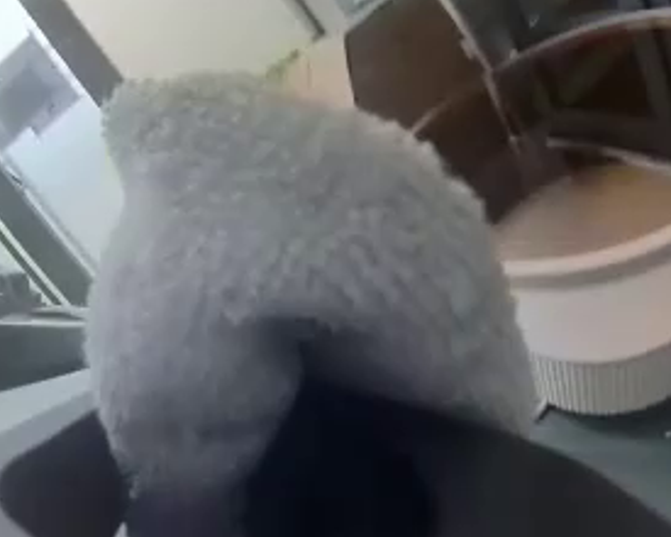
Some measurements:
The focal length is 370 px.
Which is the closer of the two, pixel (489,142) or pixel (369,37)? Pixel (369,37).
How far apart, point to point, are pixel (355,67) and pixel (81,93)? ~136.5 cm.
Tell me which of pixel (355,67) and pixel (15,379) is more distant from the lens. Pixel (355,67).
